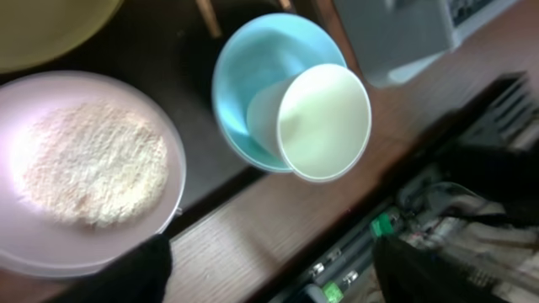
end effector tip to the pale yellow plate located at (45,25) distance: 21 cm
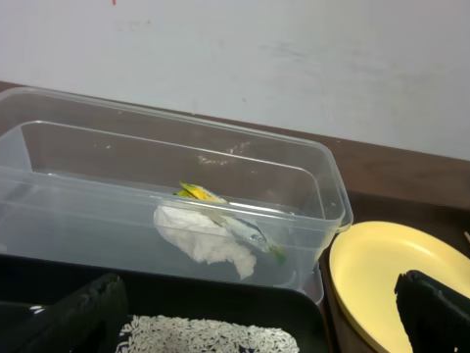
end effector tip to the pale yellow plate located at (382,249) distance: 31 cm
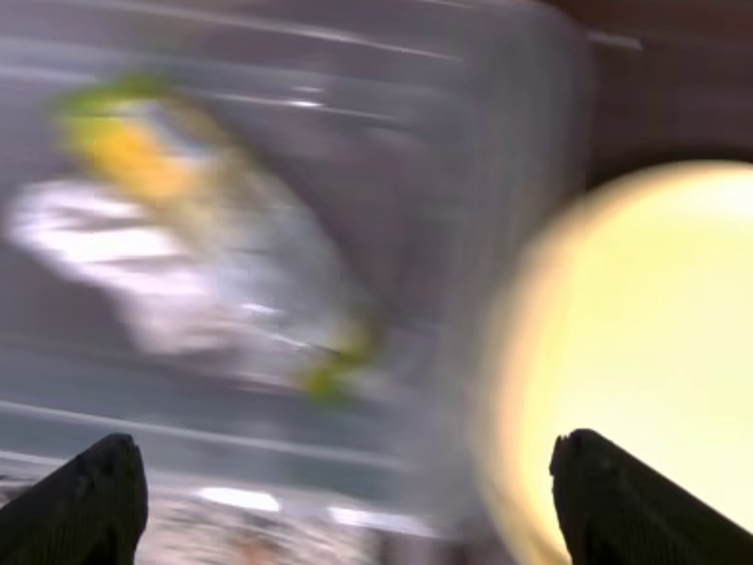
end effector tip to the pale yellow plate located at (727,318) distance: 21 cm
